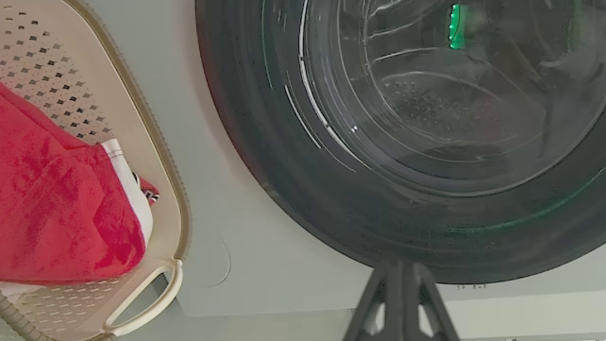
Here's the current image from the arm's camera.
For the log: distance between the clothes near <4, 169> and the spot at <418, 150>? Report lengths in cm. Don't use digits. Thirty-seven centimetres.
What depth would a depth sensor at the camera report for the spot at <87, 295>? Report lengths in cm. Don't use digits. Forty-eight centimetres.
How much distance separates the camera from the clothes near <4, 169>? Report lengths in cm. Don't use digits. Forty-three centimetres.
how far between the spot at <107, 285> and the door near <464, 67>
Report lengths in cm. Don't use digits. Forty-two centimetres.
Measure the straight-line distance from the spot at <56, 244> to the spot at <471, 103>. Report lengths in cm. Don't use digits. Forty centimetres.
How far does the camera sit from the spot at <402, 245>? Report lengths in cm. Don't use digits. Forty-seven centimetres.
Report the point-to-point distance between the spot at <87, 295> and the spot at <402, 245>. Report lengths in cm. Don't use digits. Thirty-one centimetres.
